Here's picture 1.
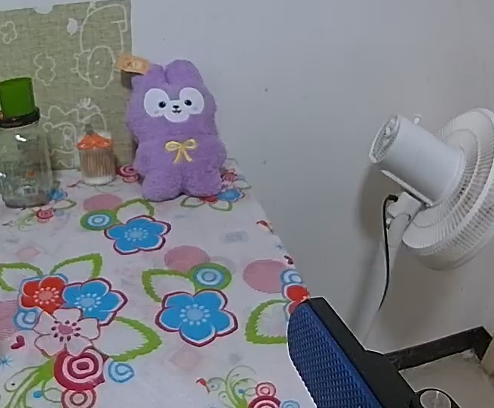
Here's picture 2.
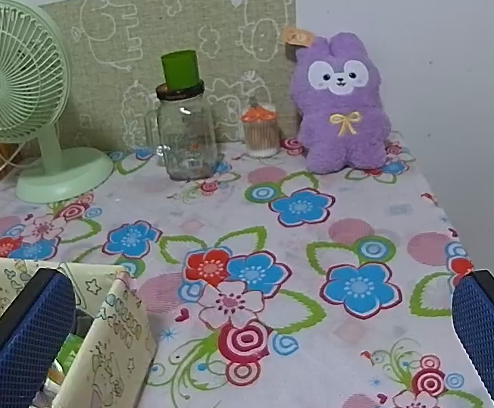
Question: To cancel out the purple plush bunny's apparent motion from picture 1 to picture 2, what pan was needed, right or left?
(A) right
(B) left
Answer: (A)

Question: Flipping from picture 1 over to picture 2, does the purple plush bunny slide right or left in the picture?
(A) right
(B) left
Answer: (A)

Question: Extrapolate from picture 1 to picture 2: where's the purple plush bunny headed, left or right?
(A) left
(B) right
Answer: (B)

